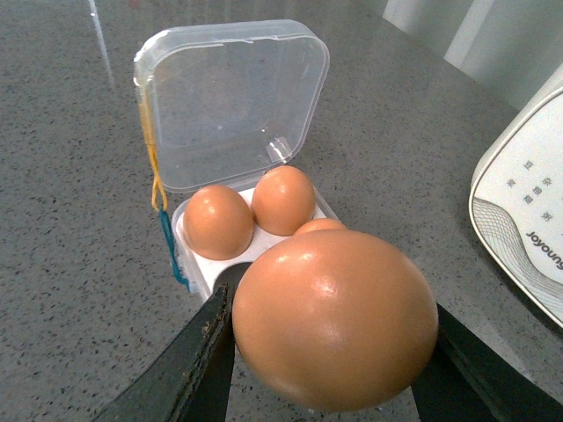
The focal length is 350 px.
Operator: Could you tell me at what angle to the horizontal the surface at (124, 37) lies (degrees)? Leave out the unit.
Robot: 0
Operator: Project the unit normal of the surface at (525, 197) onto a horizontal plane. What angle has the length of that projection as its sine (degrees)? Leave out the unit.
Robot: 87
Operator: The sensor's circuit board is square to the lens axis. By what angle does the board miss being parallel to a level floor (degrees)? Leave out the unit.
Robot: 41
